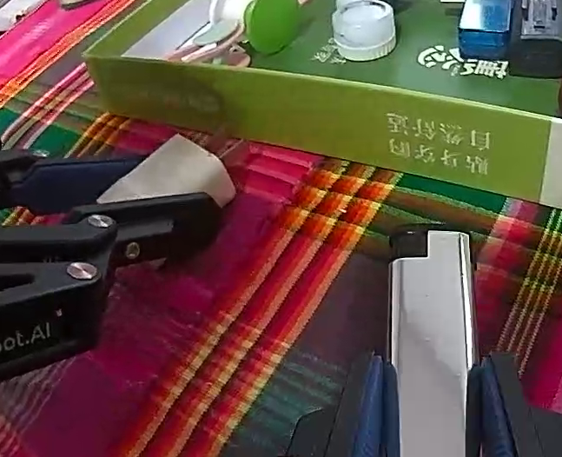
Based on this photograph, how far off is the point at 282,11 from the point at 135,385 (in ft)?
0.567

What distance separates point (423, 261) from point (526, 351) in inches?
1.42

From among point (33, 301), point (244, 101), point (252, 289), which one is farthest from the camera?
point (244, 101)

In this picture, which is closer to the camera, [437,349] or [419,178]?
[437,349]

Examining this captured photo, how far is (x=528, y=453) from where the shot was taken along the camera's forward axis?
0.243 ft

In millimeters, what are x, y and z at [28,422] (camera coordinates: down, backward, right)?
(60, -153, -86)

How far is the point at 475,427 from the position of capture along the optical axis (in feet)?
0.344

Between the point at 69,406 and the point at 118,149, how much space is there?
11.9 cm

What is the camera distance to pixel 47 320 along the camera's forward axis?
4.11 inches

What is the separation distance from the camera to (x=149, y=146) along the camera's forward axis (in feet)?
0.745

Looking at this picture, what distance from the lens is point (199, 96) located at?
0.202 metres

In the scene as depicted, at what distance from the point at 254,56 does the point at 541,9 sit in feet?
0.436

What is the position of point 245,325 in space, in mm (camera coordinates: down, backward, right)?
(28, -155, -11)

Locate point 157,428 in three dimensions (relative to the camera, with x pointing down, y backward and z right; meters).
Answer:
(0.055, -0.141, -0.037)

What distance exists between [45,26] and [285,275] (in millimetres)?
353

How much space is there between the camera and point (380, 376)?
0.108 meters

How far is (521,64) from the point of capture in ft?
0.620

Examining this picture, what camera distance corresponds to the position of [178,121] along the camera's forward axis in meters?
0.224

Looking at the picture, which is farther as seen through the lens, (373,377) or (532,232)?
(532,232)

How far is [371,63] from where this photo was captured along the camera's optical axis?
0.729ft

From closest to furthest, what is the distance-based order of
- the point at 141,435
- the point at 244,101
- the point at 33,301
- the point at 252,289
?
the point at 33,301 → the point at 141,435 → the point at 252,289 → the point at 244,101

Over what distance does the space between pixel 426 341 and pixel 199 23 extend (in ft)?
0.758

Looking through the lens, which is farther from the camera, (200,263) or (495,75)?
(495,75)
